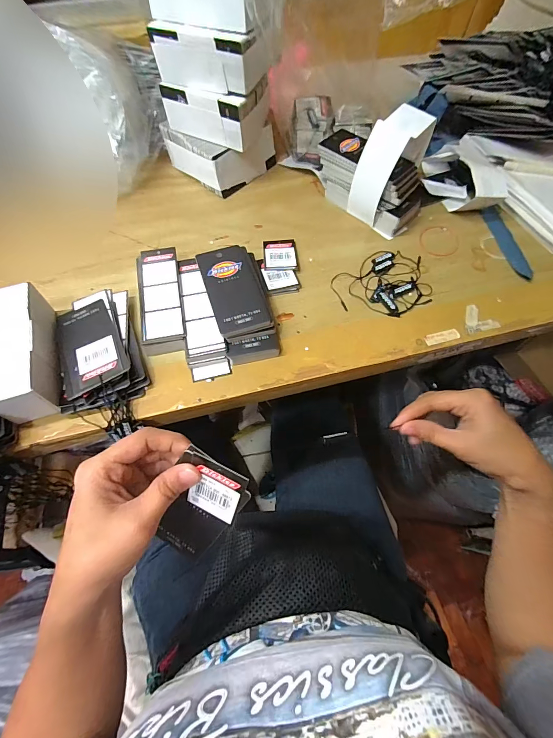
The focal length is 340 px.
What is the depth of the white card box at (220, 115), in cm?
42.0
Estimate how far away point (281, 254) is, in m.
0.393
